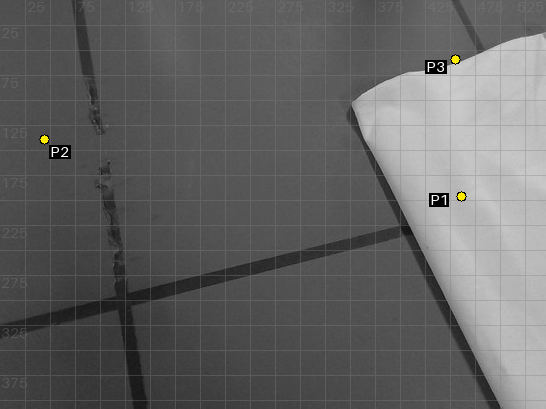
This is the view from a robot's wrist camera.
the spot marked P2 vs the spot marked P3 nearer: The spot marked P2
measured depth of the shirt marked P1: 0.353 m
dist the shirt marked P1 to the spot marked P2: 0.362 m
